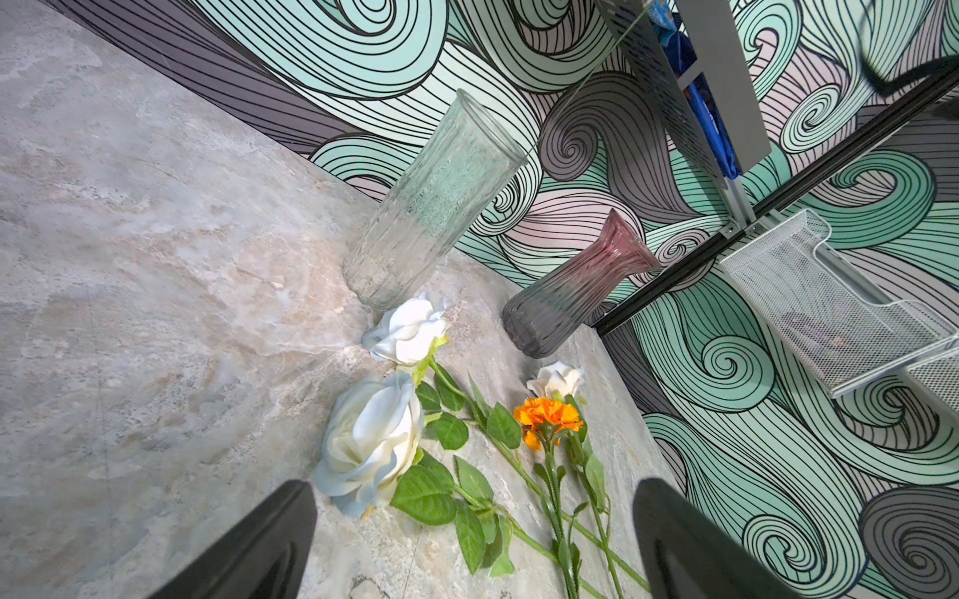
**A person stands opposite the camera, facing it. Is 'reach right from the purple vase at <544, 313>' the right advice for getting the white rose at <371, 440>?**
yes

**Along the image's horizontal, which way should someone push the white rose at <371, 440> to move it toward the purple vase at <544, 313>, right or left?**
right

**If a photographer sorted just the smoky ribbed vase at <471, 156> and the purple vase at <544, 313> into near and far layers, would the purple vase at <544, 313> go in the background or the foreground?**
the background

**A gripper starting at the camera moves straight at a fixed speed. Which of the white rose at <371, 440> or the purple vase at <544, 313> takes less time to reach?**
the white rose

